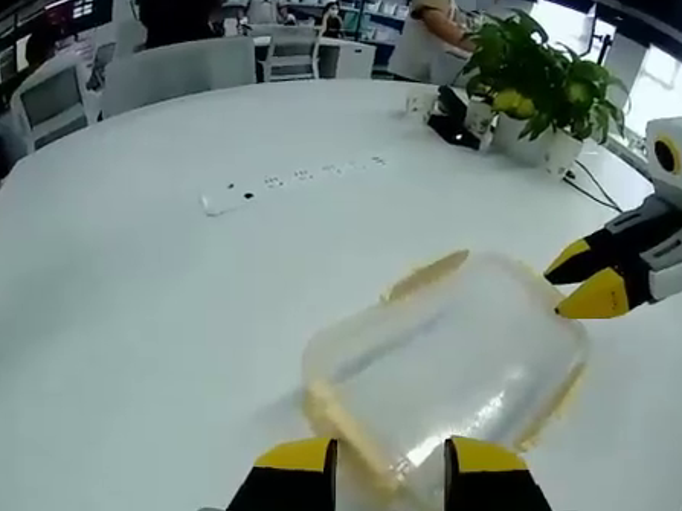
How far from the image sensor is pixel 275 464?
0.082 m

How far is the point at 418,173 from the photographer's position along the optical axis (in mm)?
459

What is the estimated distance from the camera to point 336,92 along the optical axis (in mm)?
780

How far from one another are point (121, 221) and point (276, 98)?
0.509m

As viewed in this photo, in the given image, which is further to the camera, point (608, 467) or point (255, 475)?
point (608, 467)

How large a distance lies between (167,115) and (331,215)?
537 millimetres

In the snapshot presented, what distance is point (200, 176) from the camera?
0.395 m

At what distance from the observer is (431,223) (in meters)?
0.362

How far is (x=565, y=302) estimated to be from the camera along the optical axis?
0.532ft

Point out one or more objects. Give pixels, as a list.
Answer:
- white table [106, 308]
- clear container [443, 369]

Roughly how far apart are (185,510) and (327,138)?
523mm

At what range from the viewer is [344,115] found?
2.055 ft

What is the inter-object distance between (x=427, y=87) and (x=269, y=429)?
47.27 inches

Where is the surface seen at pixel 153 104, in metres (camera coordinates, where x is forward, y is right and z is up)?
(0.686, -0.511, 0.409)

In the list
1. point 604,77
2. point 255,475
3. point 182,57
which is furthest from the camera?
point 182,57

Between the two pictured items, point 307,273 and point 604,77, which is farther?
point 604,77

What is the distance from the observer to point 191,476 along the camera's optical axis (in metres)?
0.146

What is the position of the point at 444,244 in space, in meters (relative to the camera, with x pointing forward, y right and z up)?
(0.335, 0.111, 0.013)
